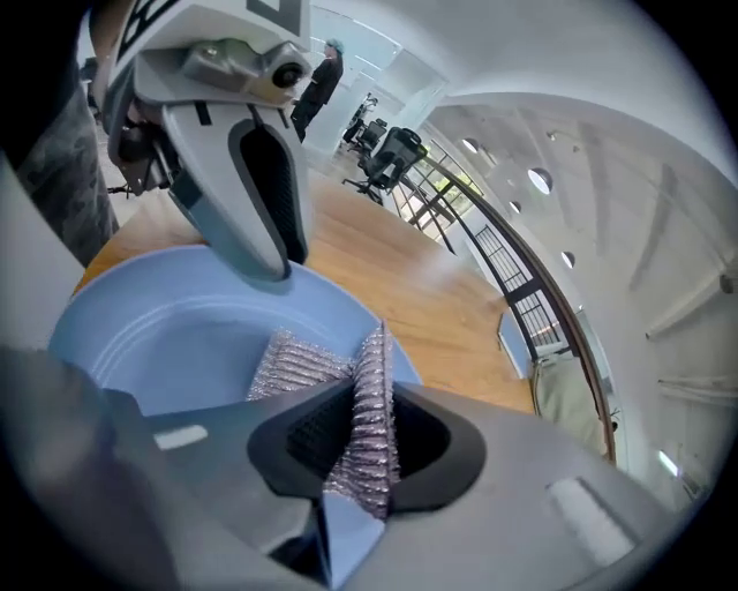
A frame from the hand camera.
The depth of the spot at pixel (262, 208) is 8cm.
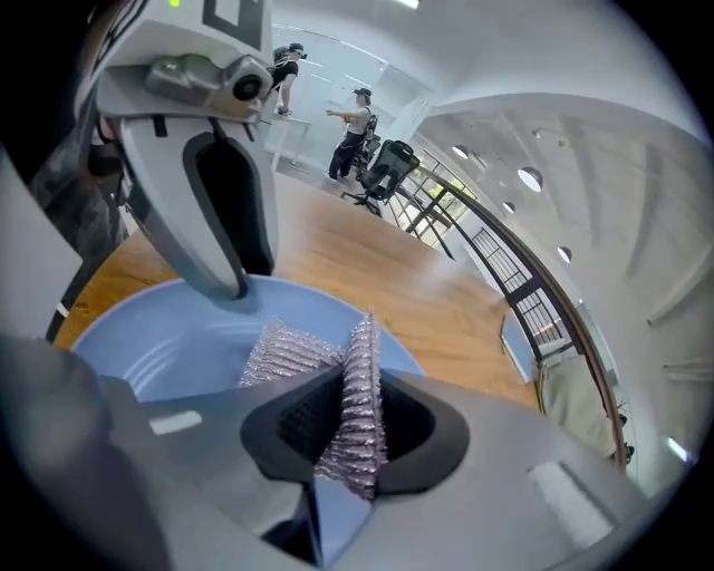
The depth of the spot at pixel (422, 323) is 20cm.
